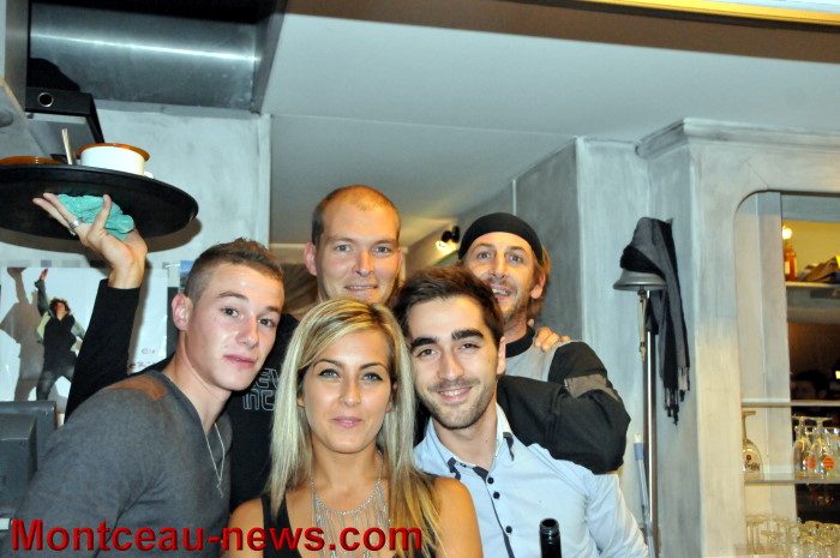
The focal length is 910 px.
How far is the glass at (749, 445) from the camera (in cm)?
240.0
